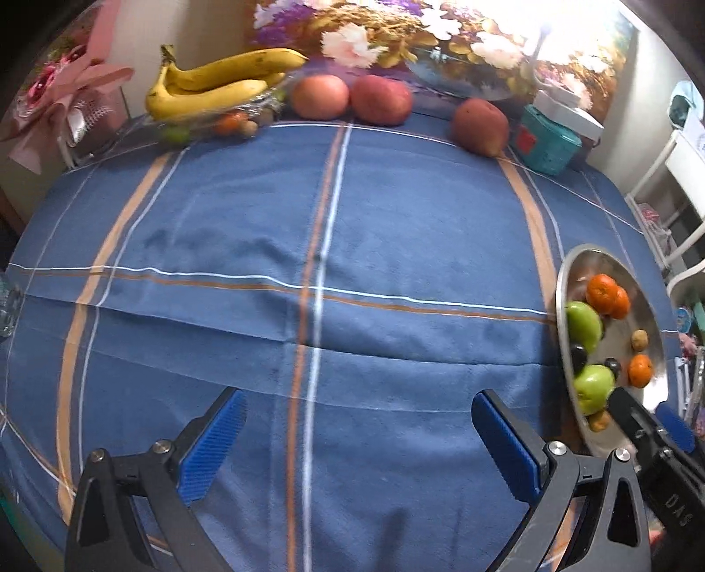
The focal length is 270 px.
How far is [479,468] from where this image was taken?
0.459 feet

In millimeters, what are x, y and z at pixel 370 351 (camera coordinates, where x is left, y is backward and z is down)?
(-9, -168, 27)

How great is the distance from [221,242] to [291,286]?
7.2cm

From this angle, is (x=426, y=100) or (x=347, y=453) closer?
(x=347, y=453)

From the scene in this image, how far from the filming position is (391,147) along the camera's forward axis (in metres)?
0.26

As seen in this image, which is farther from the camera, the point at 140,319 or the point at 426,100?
the point at 426,100

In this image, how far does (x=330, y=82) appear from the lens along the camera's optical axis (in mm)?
239

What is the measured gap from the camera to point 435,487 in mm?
134

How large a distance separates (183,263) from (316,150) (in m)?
0.17

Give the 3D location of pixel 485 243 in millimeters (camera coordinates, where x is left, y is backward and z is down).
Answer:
(-113, -212, -57)

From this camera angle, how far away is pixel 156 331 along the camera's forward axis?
0.514 ft

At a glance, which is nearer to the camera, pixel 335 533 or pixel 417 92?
pixel 335 533

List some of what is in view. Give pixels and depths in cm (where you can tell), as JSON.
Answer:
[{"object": "round shiny steel tray", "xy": [562, 307], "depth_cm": 15.9}, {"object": "teal plastic box", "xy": [548, 143], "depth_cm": 24.2}, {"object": "flower painting", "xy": [419, 35]}]

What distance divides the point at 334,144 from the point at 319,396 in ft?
0.81

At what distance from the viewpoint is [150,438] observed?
0.13 meters

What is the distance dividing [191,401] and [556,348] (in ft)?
0.91

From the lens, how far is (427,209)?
0.22 metres

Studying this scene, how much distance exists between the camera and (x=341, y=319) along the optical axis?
174mm
